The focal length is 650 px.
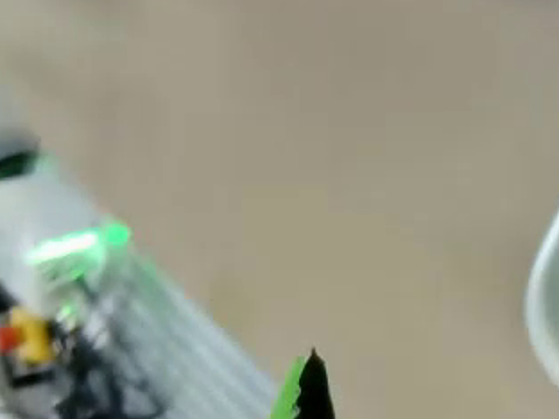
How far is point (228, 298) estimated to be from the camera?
1.394 feet

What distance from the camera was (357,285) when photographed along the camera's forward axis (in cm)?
35.2

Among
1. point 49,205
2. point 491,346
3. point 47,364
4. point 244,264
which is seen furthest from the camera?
point 47,364

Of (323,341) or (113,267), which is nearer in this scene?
(323,341)

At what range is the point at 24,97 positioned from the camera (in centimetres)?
59.6

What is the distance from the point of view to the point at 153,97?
45.3 centimetres

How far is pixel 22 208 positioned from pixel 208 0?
16.72 inches

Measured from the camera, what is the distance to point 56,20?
0.541 m

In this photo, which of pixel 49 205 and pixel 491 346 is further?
pixel 49 205

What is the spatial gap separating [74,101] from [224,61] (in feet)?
0.622

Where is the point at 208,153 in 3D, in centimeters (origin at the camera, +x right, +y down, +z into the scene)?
(-4.6, -3.6, 41.9)

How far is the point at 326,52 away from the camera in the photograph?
0.345 m

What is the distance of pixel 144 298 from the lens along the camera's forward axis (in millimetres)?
724

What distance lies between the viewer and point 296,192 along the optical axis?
1.222 ft

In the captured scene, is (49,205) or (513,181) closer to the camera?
(513,181)

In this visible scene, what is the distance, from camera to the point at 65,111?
540 mm

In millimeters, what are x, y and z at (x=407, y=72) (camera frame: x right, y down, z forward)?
(62, -68, 313)

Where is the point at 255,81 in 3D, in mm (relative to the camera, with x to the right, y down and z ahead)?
(-15, -76, 383)

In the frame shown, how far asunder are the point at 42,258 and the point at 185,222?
0.366 meters

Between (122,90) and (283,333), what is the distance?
0.723 feet

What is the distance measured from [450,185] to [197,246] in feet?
0.639

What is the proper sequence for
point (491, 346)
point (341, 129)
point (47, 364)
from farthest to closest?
point (47, 364), point (341, 129), point (491, 346)

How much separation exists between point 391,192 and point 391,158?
0.69 inches
